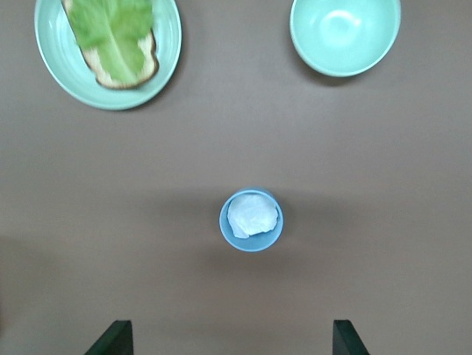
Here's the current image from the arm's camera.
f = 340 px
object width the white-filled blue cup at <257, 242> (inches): 3.4
